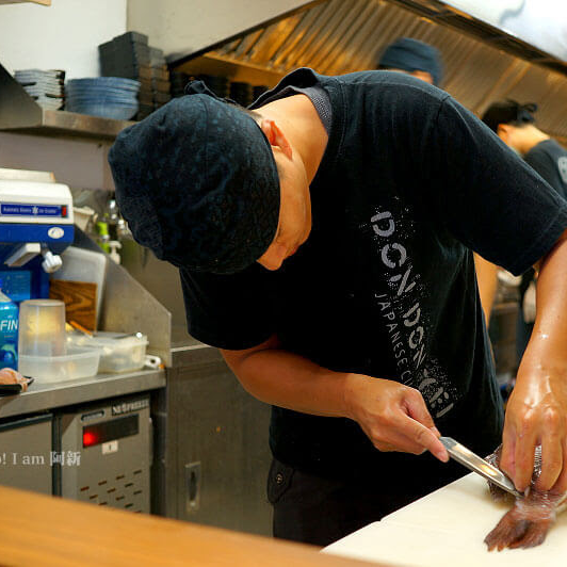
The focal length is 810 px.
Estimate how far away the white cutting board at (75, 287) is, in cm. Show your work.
Endpoints: (87, 249), (87, 329)
Physical size ≈ 30.4 cm
Apparent size = 329 − 249 = 80 px
Distance = focal length × physical size / apparent size = 810 × 30.4 / 80 = 307.8 cm
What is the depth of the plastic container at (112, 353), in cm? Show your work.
Endpoints: (67, 340), (148, 342)
Physical size ≈ 28.3 cm
Apparent size = √((148 − 67)² + (342 − 340)²) = 81 px
Distance = focal length × physical size / apparent size = 810 × 28.3 / 81 = 283.0 cm
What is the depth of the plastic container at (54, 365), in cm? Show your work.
Endpoints: (19, 371), (100, 358)
Physical size ≈ 26.8 cm
Apparent size = √((100 − 19)² + (371 − 358)²) = 82 px
Distance = focal length × physical size / apparent size = 810 × 26.8 / 82 = 264.7 cm
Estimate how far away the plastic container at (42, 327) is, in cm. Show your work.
Endpoints: (42, 299), (42, 356)
Physical size ≈ 18.9 cm
Apparent size = 356 − 299 = 57 px
Distance = focal length × physical size / apparent size = 810 × 18.9 / 57 = 268.6 cm
